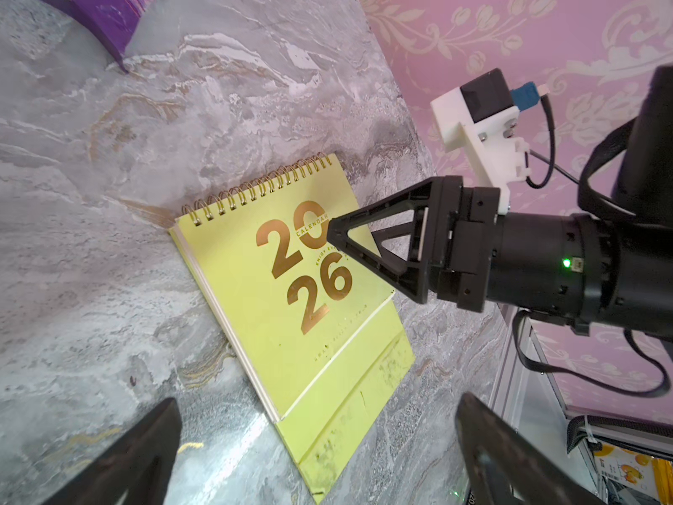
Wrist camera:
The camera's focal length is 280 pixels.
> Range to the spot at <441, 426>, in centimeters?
32.5
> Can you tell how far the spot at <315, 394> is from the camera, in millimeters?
216
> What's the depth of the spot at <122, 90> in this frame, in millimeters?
160
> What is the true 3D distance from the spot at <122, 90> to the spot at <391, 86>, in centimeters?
29.0
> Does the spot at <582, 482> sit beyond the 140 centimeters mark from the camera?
No.
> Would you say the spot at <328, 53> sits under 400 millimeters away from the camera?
Yes.
